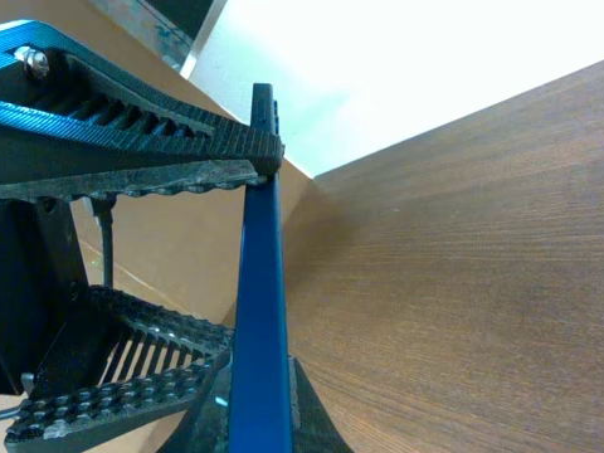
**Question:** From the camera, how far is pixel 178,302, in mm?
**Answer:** 790 millimetres

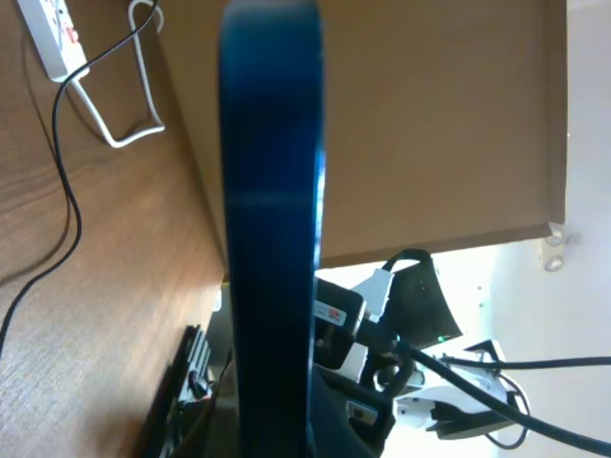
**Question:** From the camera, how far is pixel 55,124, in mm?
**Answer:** 434 millimetres

